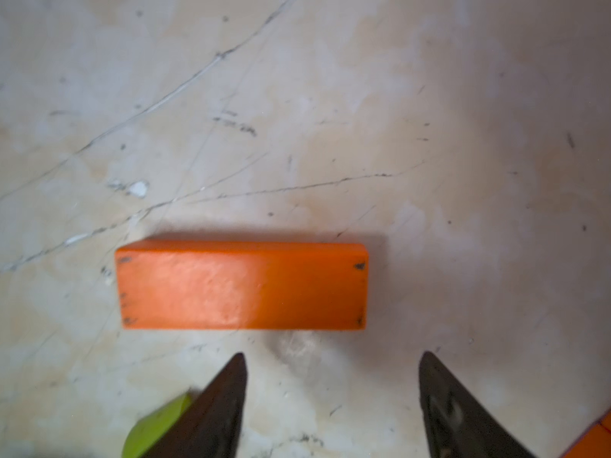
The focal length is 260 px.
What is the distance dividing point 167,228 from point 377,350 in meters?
0.101

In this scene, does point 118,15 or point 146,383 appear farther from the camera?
point 146,383

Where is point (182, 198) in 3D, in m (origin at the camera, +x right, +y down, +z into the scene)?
(-0.048, -0.011, 0.106)

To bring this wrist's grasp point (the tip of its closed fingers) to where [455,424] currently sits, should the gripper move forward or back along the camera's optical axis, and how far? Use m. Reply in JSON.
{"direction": "back", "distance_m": 0.021}

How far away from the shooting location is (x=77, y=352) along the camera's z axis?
11.9cm

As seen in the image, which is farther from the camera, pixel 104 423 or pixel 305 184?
pixel 104 423

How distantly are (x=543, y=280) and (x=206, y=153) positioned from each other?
14.9cm

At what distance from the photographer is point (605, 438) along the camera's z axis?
0.345 feet

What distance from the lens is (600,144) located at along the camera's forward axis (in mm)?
93

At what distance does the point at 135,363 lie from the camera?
119 millimetres

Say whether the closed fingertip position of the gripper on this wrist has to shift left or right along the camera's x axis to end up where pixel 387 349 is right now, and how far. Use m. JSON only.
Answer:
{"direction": "right", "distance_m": 0.027}

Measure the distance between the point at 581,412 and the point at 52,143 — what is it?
25.2 centimetres

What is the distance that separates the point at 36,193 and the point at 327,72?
121 mm

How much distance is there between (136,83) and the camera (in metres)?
0.101

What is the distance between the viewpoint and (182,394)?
4.72 inches

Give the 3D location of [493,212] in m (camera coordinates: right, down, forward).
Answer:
(0.078, -0.007, 0.099)

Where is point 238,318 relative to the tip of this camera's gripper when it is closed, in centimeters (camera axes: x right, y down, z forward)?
(-3.4, -1.9, 0.2)

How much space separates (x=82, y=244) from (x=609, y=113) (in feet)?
0.711

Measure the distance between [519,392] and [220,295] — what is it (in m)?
0.139

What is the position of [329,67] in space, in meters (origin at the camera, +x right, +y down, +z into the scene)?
(0.010, -0.056, 0.095)

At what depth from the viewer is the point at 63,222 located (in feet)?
0.363

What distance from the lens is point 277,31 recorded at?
0.310ft

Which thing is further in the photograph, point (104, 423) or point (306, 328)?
point (104, 423)

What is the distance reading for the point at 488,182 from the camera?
0.098 meters

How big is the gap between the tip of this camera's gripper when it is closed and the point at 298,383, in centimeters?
2.8
